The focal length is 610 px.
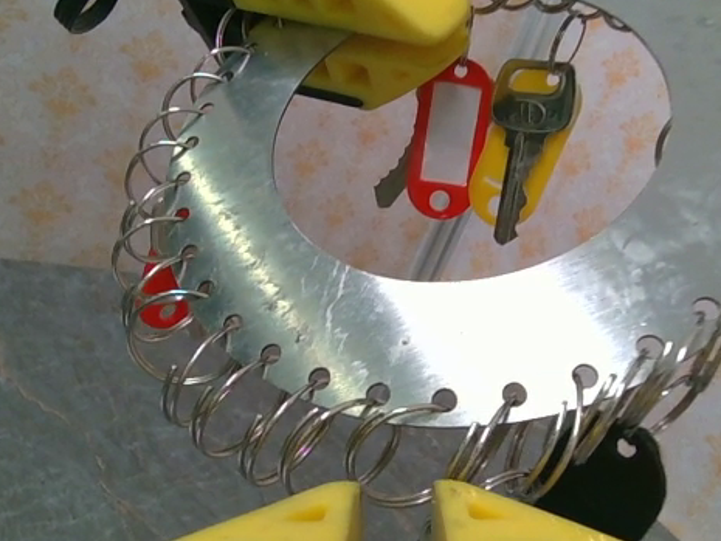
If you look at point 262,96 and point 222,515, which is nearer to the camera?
point 262,96

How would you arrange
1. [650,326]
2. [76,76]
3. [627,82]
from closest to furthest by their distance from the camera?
[650,326]
[76,76]
[627,82]

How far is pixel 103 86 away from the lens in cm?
64.4

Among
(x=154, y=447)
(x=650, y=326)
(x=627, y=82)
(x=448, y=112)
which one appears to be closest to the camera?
(x=650, y=326)

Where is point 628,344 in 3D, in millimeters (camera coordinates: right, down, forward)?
(44, 12, 96)

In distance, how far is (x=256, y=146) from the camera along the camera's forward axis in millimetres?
144

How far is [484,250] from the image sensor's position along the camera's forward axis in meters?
0.901

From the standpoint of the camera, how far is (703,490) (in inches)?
23.49

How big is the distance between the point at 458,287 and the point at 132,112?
642 millimetres

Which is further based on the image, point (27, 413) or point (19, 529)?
point (27, 413)

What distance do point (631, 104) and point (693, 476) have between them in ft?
1.445

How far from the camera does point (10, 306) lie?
0.554 metres

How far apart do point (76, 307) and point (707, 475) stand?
2.131 ft

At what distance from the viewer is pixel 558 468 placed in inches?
3.74

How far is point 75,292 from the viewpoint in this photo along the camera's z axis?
0.612 meters

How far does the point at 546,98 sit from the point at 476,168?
0.097ft

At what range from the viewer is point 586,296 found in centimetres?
10.2

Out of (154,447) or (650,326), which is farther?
(154,447)

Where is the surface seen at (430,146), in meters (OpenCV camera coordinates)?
(0.021, -0.037, 0.181)

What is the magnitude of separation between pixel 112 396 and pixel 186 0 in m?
0.395

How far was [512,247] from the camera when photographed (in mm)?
859

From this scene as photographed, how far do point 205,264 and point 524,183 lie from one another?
0.096 meters

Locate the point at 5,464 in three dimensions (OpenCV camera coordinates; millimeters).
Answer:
(-229, 125, 401)
